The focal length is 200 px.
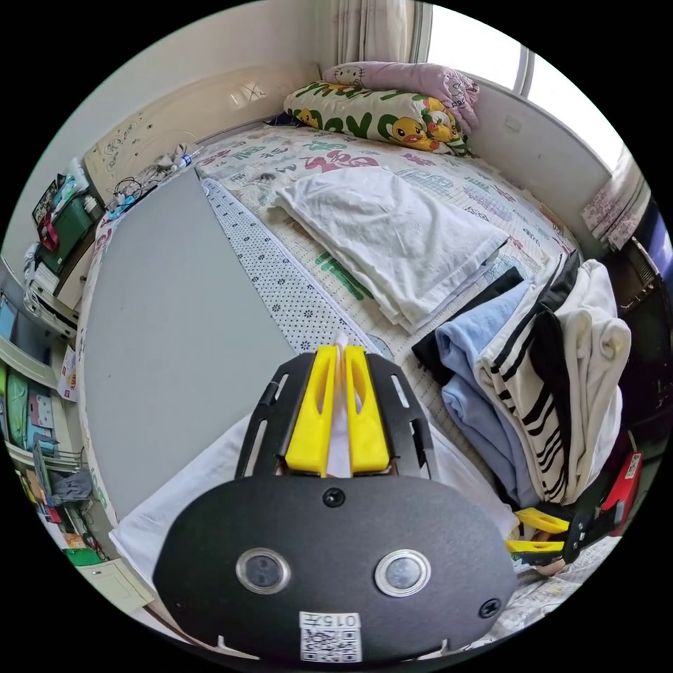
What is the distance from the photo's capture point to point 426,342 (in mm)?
245

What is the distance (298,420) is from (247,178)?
0.760 metres

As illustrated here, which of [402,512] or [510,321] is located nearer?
[402,512]

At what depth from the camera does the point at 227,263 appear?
1.021 feet

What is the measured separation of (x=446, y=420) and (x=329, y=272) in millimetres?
284

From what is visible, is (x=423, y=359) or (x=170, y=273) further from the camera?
(x=170, y=273)

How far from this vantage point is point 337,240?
31.6 centimetres

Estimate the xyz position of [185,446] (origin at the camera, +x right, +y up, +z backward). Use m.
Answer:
(-0.210, -0.142, -0.198)

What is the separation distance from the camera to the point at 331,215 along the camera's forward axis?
1.084 ft

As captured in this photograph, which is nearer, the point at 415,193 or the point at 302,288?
the point at 302,288

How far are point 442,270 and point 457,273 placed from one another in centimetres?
2.8

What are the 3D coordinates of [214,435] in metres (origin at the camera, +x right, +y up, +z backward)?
(-0.158, -0.118, -0.206)

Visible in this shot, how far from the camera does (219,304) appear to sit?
0.910ft

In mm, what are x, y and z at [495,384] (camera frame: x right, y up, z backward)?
(175, -46, -175)

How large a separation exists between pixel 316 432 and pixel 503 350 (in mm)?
213

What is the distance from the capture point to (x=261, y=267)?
1.013 feet

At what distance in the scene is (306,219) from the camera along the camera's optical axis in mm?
335

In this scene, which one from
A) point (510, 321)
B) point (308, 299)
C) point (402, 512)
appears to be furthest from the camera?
point (308, 299)

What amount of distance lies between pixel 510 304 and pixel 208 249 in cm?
56.0

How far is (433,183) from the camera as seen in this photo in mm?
463

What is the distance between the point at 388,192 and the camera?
346 millimetres

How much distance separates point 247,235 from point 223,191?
0.314 m

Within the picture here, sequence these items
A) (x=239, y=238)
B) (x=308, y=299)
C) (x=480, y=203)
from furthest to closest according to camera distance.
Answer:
(x=480, y=203)
(x=239, y=238)
(x=308, y=299)
